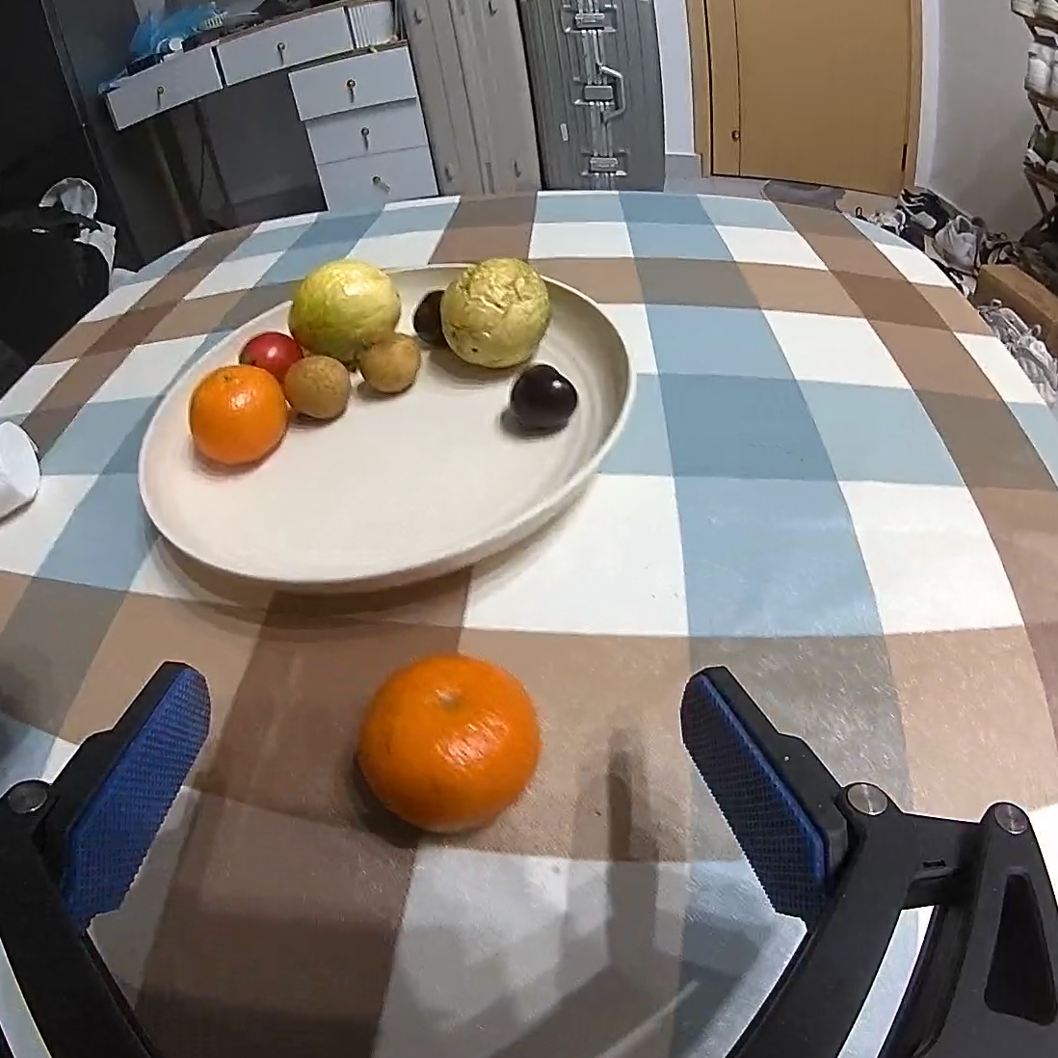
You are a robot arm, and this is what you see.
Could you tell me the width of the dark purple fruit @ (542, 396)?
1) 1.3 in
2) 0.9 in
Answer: 2
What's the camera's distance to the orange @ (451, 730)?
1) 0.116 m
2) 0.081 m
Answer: 1
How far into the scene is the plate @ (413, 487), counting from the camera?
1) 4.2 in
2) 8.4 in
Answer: 2
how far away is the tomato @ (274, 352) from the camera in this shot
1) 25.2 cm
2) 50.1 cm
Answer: 1
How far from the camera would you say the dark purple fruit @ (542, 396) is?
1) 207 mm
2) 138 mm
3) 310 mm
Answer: 1
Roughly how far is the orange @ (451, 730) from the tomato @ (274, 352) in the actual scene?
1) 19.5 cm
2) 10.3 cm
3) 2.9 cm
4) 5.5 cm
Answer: 1
